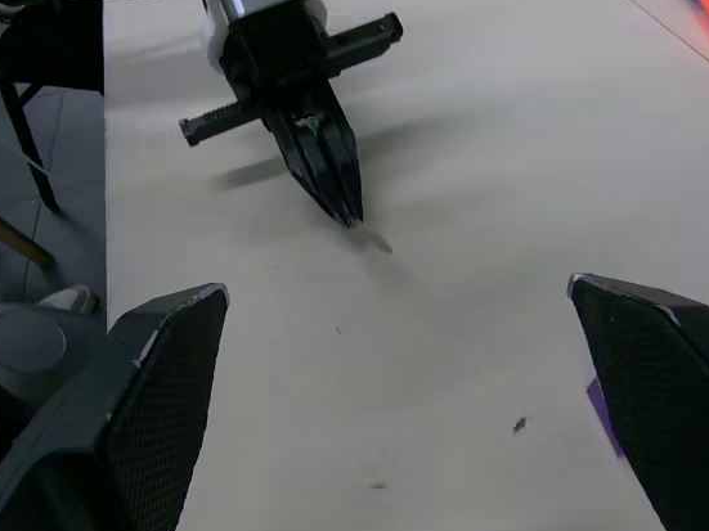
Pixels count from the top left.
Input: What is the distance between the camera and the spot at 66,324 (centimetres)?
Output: About 39.1 centimetres.
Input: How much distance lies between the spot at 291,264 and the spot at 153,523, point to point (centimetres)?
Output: I get 19.4 centimetres.
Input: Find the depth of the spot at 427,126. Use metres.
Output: 0.308 metres or so.
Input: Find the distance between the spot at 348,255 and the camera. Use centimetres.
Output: It's 25.8 centimetres away.
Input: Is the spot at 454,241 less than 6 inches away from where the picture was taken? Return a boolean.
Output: False
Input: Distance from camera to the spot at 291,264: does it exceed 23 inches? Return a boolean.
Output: False
